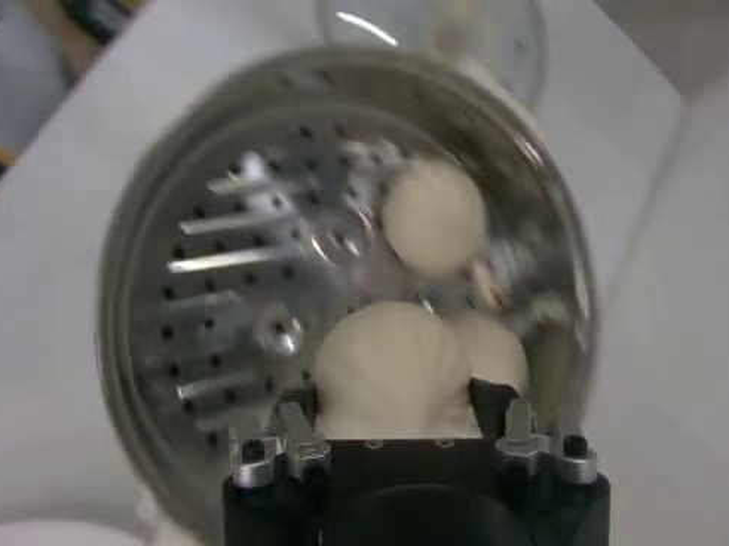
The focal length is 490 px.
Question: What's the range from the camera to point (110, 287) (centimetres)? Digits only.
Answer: 24.9

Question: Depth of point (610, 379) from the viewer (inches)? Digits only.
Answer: 20.4

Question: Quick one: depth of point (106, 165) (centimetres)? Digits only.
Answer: 42.7

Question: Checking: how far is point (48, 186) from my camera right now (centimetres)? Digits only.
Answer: 41.1

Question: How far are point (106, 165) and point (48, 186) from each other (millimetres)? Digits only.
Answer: 47

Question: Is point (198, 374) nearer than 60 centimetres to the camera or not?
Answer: yep

